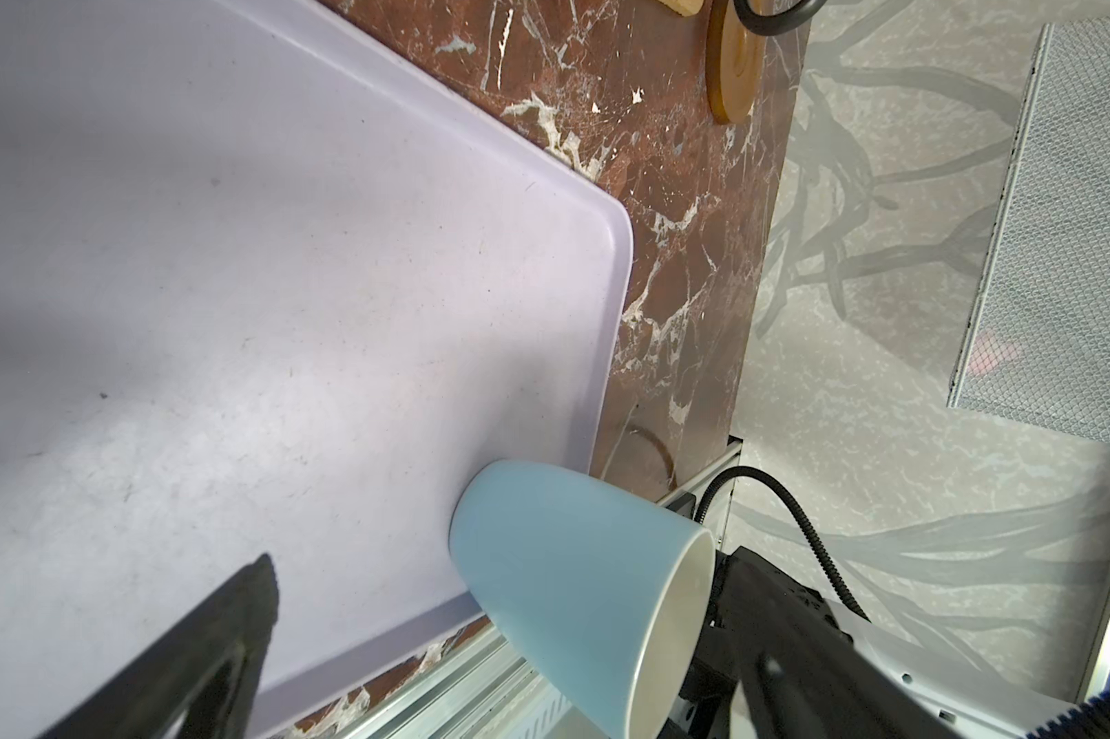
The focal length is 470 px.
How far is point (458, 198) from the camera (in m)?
0.196
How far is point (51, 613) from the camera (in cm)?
12.0
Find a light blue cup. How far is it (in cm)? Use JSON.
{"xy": [585, 568], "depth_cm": 18.3}
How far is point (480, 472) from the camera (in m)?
0.240
